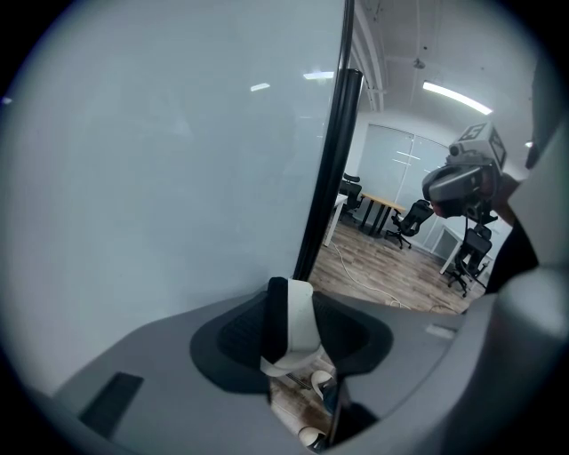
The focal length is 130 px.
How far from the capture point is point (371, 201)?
2.557 metres

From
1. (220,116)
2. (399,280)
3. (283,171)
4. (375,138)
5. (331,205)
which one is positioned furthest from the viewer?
(375,138)

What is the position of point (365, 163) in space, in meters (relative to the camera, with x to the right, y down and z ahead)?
(1.770, -1.393, 2.592)

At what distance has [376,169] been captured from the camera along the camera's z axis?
2.539 metres

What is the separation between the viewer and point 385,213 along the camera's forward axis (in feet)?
8.142

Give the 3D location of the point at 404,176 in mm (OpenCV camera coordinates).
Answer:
(2615, -1103, 2299)

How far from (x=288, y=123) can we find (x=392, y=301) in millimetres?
1924

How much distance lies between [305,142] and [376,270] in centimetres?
209.2

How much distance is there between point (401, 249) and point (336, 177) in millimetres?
3126

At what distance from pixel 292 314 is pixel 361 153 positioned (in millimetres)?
3352

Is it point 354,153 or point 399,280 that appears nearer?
point 399,280

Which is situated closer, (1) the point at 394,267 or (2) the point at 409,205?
(1) the point at 394,267

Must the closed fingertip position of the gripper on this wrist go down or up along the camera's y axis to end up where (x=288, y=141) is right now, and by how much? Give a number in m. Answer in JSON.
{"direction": "up", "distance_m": 0.105}

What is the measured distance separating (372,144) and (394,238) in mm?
2165

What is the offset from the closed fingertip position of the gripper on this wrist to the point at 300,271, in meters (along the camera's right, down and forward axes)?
(0.012, 0.013, 0.080)

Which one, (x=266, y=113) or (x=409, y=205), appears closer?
(x=266, y=113)

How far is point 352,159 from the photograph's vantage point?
260.3cm

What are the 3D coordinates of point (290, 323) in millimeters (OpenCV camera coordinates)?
(3, 72, 86)

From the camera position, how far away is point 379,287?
137.3 cm

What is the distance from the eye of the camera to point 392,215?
99.27 inches

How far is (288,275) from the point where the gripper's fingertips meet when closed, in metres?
0.061

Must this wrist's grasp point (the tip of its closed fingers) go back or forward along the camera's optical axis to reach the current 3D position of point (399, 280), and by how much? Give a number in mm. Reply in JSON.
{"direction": "forward", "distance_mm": 1380}

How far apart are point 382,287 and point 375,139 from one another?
2924 millimetres

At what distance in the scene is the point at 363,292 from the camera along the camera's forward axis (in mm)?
1301

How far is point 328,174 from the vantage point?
12.6 centimetres

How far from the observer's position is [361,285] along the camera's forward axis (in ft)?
4.537

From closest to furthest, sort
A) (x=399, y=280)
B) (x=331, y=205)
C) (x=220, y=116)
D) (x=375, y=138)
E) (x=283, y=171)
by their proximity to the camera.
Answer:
(x=220, y=116)
(x=283, y=171)
(x=331, y=205)
(x=399, y=280)
(x=375, y=138)
